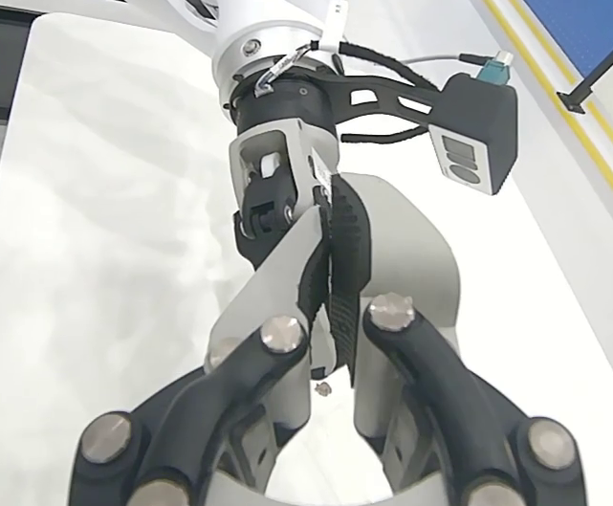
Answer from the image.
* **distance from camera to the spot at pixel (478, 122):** 18 centimetres
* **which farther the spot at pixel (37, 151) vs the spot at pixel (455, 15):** the spot at pixel (455, 15)
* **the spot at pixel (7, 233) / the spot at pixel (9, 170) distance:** 5 centimetres
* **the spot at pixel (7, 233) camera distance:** 34 centimetres
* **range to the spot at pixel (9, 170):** 35 centimetres
